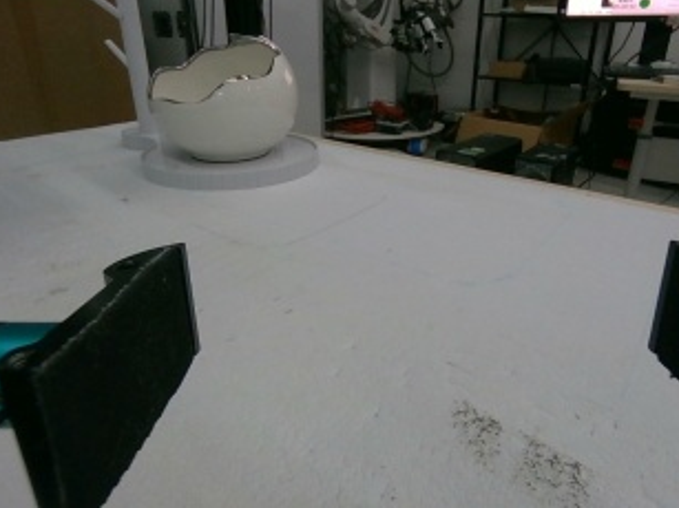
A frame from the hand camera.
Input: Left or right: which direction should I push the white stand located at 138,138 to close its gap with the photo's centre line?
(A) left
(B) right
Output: (B) right
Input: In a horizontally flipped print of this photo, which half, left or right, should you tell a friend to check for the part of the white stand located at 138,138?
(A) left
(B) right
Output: (B) right
